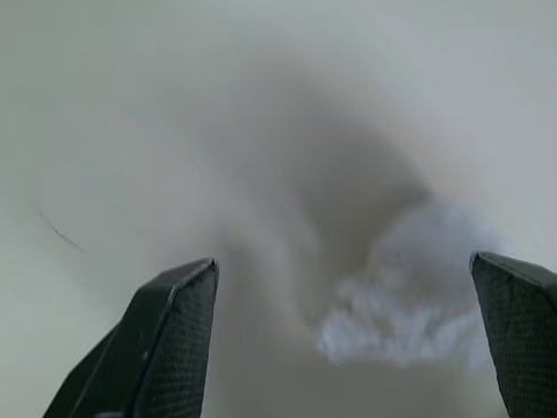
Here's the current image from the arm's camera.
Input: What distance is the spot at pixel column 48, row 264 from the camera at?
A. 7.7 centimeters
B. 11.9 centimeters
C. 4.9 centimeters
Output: B.
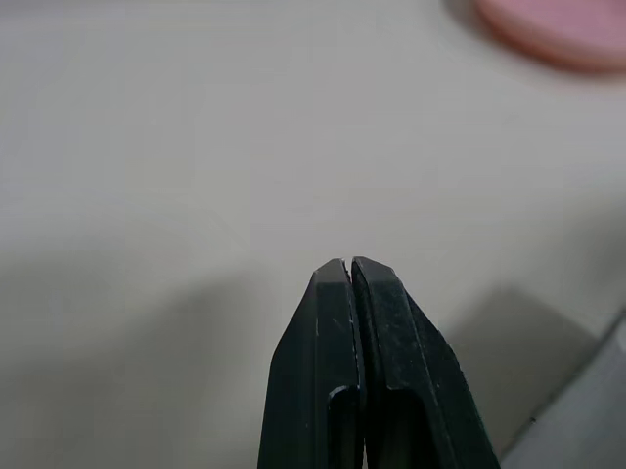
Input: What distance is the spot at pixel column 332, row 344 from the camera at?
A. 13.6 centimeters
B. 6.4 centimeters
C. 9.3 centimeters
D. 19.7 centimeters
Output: B.
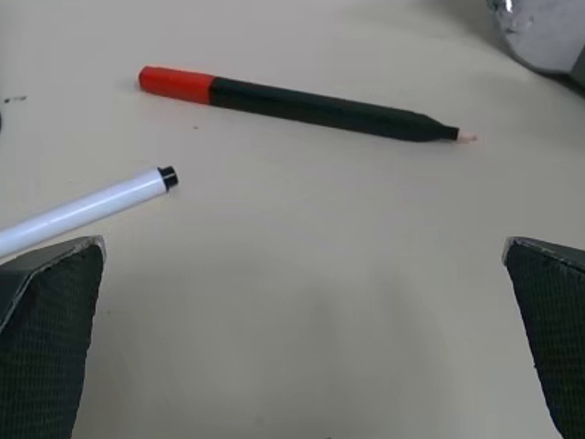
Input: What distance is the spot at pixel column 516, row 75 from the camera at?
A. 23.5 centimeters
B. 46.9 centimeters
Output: A.
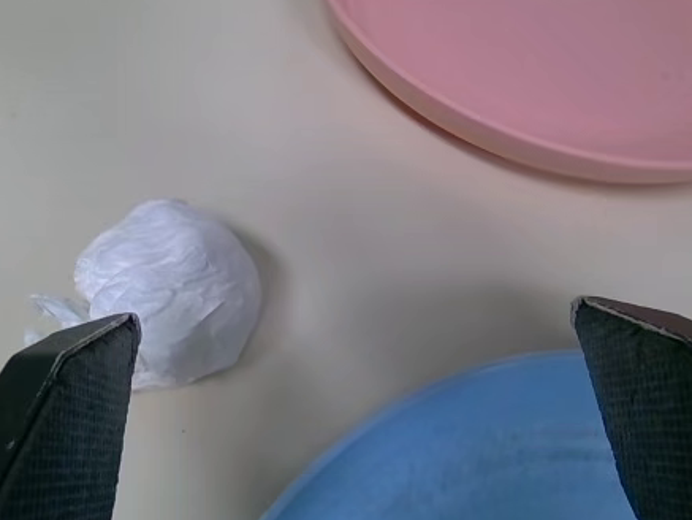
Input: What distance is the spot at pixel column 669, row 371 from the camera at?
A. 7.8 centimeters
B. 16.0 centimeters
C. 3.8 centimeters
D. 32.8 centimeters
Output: A.
